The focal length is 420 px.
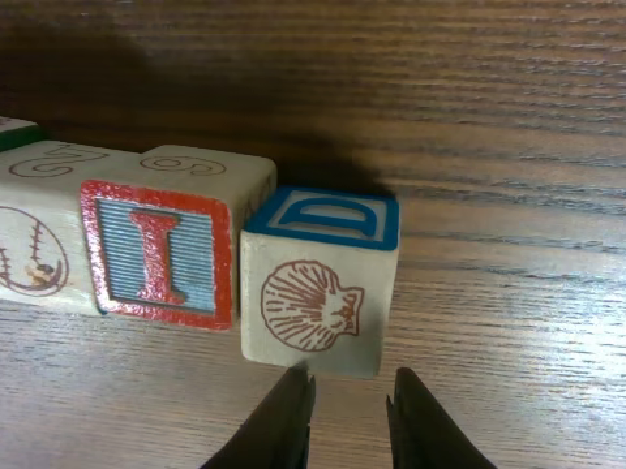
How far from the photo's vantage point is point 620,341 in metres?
0.104

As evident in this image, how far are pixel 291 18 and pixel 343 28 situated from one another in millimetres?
11

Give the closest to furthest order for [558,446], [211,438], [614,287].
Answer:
[614,287] < [558,446] < [211,438]

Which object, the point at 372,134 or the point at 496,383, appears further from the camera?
the point at 496,383

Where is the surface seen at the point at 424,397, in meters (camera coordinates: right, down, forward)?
(0.020, 0.030, 0.075)

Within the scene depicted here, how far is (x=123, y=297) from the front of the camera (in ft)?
0.294

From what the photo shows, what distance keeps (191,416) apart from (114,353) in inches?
1.29

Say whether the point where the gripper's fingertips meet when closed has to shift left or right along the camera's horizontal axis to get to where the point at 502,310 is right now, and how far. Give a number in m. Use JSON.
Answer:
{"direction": "right", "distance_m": 0.042}

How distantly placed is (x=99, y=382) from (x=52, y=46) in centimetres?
10.4

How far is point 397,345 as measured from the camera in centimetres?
11.9

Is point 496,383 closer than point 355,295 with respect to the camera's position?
No

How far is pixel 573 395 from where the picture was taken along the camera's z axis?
11.4 centimetres

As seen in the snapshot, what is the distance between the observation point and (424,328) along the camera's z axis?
0.115 metres

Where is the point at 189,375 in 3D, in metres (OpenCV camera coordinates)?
(-0.039, 0.045, 0.139)

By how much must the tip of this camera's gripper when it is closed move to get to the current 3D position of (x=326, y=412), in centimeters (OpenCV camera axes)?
(-0.3, 2.2, 3.9)

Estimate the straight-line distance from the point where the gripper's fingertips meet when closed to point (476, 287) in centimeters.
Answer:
4.2

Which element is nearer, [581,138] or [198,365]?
[581,138]

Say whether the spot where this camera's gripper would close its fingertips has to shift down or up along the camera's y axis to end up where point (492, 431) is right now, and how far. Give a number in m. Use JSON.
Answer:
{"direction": "down", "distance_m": 0.026}

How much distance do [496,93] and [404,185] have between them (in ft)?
0.093

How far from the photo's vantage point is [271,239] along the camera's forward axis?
0.079m

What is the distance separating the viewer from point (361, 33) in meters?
0.089

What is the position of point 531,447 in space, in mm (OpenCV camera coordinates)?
(67, 66, 124)

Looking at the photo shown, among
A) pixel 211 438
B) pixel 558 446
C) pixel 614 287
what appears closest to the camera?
pixel 614 287

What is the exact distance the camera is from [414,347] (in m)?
0.118

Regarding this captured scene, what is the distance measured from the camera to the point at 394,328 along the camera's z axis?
0.383 ft

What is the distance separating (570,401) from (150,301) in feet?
0.378

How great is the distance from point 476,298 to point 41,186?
0.101 meters
